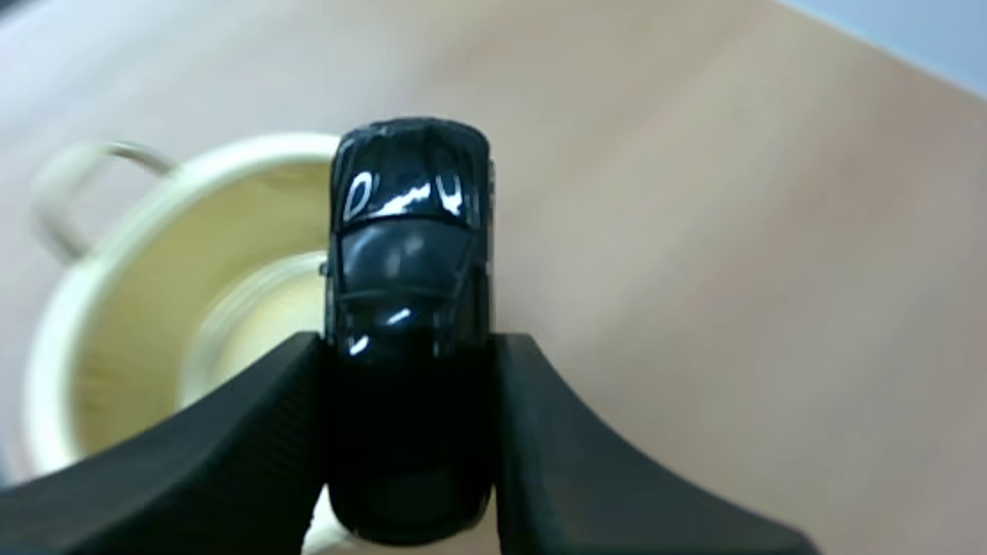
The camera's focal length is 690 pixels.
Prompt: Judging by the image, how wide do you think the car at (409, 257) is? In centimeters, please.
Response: 2.8cm.

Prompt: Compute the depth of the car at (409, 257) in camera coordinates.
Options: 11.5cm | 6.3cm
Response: 11.5cm

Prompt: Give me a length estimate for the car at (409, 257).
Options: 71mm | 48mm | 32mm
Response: 71mm

